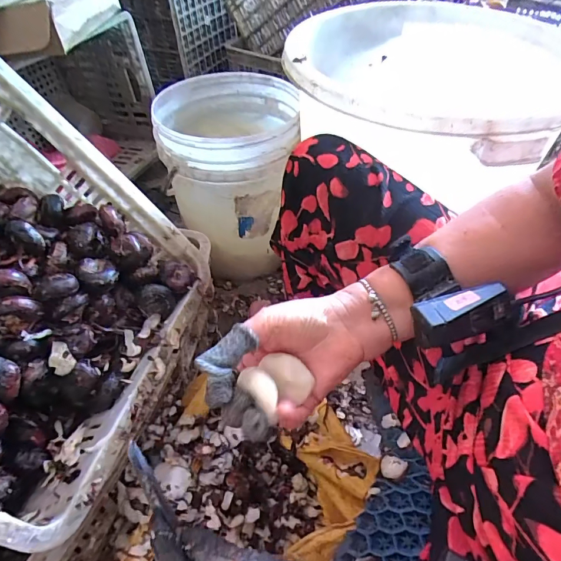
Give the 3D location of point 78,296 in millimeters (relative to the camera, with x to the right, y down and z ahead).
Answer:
(-225, 18, 451)

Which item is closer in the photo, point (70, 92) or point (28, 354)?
point (28, 354)

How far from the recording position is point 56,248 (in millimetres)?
472

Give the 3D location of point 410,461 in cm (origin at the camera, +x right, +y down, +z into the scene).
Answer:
(12.7, 17.6, 39.5)

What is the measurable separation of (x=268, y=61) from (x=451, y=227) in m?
1.092

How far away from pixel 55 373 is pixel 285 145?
53.8cm

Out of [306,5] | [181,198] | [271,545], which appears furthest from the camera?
[306,5]

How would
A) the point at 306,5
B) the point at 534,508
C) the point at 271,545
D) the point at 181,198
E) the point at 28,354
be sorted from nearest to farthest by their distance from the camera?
the point at 534,508 → the point at 28,354 → the point at 271,545 → the point at 181,198 → the point at 306,5

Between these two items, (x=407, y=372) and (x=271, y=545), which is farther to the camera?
(x=271, y=545)

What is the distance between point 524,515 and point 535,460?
34 mm

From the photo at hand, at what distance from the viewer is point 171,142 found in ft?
2.393

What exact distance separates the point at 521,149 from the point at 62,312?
0.558 meters

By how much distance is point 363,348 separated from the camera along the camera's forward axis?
0.314 meters

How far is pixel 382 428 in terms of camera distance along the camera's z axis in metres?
0.449

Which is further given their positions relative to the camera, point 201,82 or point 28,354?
point 201,82

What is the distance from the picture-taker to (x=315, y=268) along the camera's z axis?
54.3 cm

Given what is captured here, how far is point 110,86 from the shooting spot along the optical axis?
1246 millimetres

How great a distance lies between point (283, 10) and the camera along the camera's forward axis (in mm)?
1155

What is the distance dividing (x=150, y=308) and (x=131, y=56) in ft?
3.107

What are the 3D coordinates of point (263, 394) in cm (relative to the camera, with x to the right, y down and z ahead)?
(-1.2, 8.2, 29.2)

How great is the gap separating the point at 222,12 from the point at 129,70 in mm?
407

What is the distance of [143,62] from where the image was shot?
114.0cm

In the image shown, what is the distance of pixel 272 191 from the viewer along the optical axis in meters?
0.802
